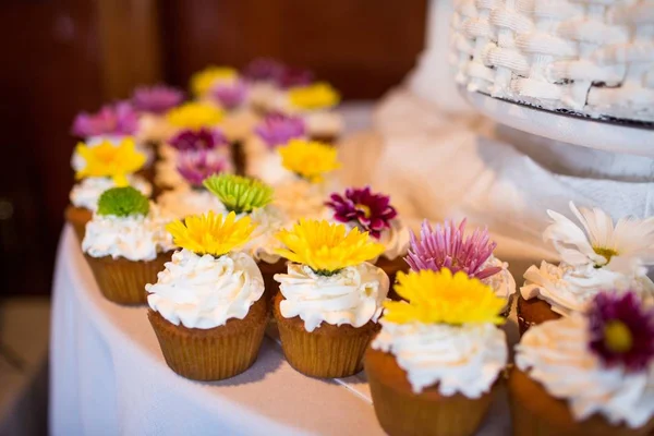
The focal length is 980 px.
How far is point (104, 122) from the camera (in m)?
0.81
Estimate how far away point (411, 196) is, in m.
0.76
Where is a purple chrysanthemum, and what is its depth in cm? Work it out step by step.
Pixel: (451, 250)
Edges: (411, 245), (491, 254)
Apparent size = sqrt((491 - 411)^2 + (254 - 245)^2) = 81 px
True size ≈ 4.6 cm
Distance = focal length * true size / apparent size = 980 * 4.6 / 81 = 55.7 cm
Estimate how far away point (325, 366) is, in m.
0.56
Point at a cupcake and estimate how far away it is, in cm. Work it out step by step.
Pixel: (208, 299)
Edges: (208, 379), (210, 212)
Apparent size = sqrt((210 - 208)^2 + (379 - 212)^2) = 167 px
True size ≈ 9.5 cm
Distance = focal length * true size / apparent size = 980 * 9.5 / 167 = 55.7 cm
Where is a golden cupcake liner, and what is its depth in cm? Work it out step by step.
Pixel: (212, 344)
Edges: (161, 351), (263, 337)
Apparent size = sqrt((263 - 161)^2 + (351 - 337)^2) = 103 px
True size ≈ 5.7 cm
Distance = focal length * true size / apparent size = 980 * 5.7 / 103 = 54.2 cm
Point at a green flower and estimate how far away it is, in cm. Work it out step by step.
Pixel: (239, 192)
Edges: (204, 183), (271, 200)
Apparent size = sqrt((271 - 204)^2 + (200 - 183)^2) = 69 px
True size ≈ 4.4 cm
Distance = focal length * true size / apparent size = 980 * 4.4 / 69 = 62.5 cm
